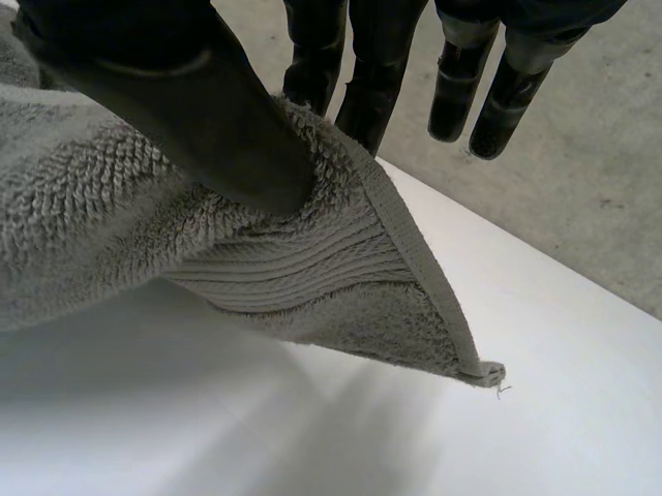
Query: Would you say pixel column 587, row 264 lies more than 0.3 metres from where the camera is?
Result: Yep
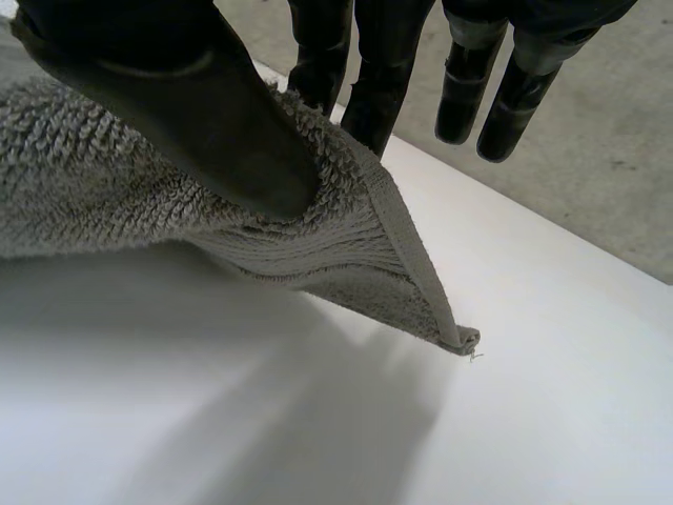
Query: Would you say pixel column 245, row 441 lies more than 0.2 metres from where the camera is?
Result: Yep
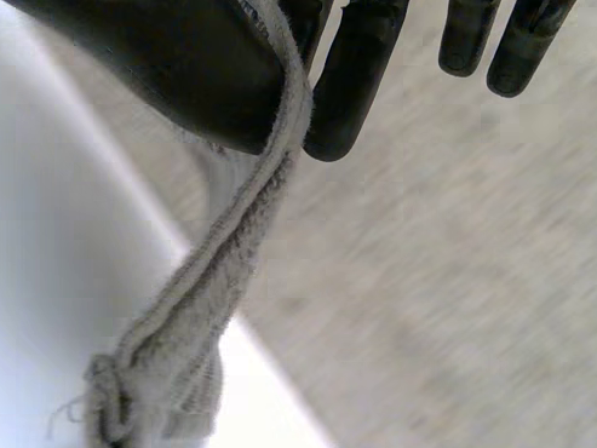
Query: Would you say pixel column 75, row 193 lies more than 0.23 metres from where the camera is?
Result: Yep
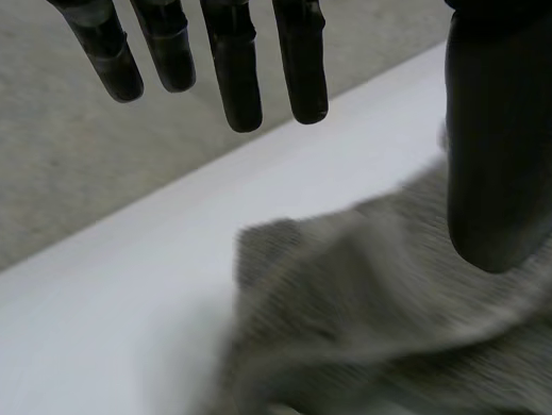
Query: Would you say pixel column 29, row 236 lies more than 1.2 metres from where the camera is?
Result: Nope
